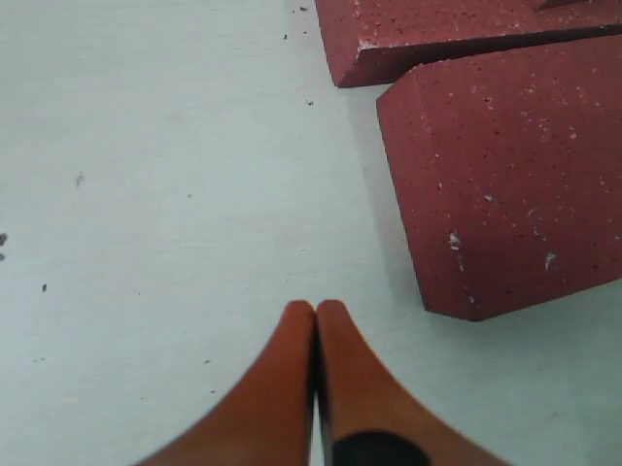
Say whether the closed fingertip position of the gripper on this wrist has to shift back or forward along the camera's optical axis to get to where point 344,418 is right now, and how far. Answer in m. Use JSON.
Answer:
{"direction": "back", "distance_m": 0.051}

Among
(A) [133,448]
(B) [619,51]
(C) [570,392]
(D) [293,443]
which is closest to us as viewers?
(D) [293,443]

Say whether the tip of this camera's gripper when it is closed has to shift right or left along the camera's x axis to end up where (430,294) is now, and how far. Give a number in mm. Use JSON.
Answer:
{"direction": "right", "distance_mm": 60}

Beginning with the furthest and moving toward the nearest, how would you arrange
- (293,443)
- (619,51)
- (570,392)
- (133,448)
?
(570,392) → (619,51) → (133,448) → (293,443)

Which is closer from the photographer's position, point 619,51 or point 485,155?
point 485,155

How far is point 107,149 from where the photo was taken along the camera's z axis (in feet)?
0.753

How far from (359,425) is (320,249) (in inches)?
7.13

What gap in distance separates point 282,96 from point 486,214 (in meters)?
0.118

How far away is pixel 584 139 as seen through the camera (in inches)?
9.23

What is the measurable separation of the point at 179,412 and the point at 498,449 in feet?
0.548

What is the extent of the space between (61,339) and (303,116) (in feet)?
0.514

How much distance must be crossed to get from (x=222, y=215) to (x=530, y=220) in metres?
0.146

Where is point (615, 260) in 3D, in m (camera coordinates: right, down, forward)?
(0.146, 0.024, 0.231)

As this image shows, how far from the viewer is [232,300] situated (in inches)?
9.23

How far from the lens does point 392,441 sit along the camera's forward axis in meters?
0.063

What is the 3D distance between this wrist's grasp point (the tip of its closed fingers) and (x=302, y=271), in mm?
125

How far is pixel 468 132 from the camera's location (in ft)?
0.720

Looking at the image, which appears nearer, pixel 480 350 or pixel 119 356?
pixel 119 356

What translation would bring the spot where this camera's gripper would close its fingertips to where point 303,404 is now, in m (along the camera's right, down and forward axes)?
(-0.003, -0.002, -0.046)

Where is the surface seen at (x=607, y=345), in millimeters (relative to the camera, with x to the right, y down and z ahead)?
(172, 78, 279)

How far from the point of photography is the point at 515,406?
26.2cm

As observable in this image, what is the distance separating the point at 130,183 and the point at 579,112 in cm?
22.0

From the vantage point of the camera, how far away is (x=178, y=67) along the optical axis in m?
0.242

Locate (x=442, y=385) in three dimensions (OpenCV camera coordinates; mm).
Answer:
(70, 92, 254)

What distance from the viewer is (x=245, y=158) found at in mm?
244

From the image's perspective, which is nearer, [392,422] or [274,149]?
[392,422]

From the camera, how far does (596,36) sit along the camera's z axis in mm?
256
